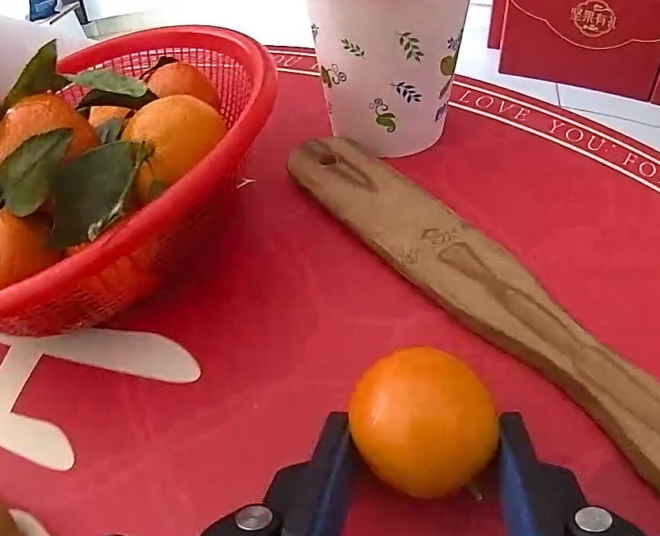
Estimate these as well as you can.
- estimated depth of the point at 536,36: 0.96 m
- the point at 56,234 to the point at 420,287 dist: 0.11 m
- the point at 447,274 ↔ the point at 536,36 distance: 1.06 m
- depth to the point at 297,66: 0.27 m
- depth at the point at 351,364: 0.14 m
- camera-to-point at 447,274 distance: 0.15 m
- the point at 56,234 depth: 0.12 m
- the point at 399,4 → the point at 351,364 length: 0.12 m
